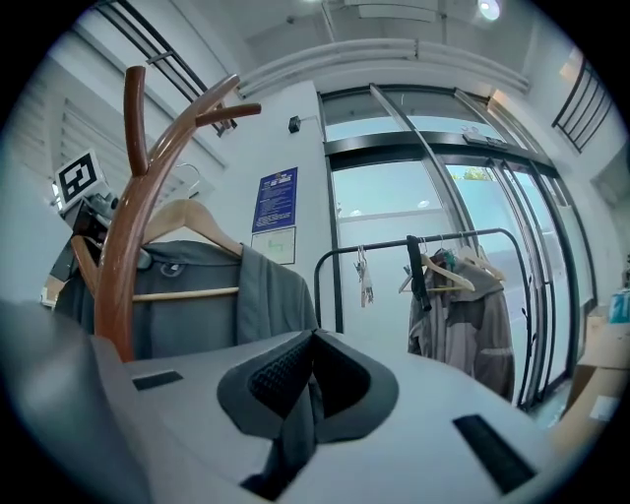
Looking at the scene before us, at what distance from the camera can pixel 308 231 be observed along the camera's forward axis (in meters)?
0.783

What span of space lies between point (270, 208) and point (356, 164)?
95.9cm

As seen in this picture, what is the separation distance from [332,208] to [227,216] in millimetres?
800

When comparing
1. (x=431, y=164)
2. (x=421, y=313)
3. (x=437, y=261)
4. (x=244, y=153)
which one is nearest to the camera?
(x=437, y=261)

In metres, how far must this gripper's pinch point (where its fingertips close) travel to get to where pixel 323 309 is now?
0.613

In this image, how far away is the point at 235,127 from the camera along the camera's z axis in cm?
155.9

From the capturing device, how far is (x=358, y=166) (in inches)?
50.71

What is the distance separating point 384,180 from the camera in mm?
1182

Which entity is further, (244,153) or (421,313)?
(244,153)

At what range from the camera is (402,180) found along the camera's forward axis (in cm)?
114.0

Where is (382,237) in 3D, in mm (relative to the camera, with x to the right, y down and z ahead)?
(487, -116, 1020)

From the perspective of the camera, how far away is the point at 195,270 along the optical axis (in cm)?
18.3

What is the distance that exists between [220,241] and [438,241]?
0.793m

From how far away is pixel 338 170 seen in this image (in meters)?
1.335

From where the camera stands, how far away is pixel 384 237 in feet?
3.336

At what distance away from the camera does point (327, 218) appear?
0.878 m

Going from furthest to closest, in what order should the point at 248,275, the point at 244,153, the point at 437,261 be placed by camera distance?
1. the point at 244,153
2. the point at 437,261
3. the point at 248,275

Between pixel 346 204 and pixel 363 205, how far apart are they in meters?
0.148

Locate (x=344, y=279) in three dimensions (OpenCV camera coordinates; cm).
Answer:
(19.6, 17.2, 99.2)

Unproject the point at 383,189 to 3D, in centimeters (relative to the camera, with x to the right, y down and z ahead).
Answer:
(58.7, -55.4, 115.7)

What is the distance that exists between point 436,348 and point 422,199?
1097 millimetres

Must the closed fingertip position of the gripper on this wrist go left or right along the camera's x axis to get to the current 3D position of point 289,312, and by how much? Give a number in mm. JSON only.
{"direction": "left", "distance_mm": 35}

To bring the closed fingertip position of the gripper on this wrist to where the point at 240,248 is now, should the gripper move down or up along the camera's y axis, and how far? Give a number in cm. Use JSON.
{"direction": "up", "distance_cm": 6.2}

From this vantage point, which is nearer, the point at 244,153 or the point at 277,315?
the point at 277,315

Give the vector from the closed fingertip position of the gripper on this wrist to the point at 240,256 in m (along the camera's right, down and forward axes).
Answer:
(-0.112, -0.049, 0.117)

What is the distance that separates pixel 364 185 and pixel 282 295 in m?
1.284

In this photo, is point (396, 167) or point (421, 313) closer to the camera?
point (421, 313)
